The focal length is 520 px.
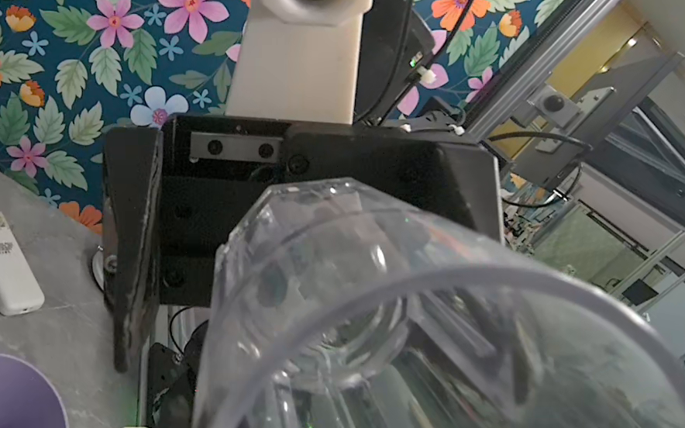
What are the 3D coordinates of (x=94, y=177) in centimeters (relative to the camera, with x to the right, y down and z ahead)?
(-38.3, -4.9, 74.0)

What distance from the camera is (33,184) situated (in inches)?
28.11

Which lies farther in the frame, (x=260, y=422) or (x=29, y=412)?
(x=29, y=412)

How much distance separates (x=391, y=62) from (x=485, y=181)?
4.09 inches

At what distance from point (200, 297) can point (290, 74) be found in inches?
3.47

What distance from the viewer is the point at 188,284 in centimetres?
20.0

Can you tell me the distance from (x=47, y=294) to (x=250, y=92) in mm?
492

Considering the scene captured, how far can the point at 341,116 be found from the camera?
0.209 metres

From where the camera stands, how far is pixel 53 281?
1.908ft

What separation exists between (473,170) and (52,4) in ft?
2.095

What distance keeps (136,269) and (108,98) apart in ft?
2.106

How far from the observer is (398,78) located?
0.291 meters

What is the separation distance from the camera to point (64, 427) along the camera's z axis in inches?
12.80

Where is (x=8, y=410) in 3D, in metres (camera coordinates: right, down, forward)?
(-0.230, 0.129, 0.335)

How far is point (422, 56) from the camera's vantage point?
11.69 inches

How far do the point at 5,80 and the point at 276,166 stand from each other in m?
0.629

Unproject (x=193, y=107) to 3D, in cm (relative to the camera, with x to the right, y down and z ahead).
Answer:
(-22.3, -14.7, 73.1)

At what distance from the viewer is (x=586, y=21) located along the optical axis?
0.829 m

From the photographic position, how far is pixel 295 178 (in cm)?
19.9
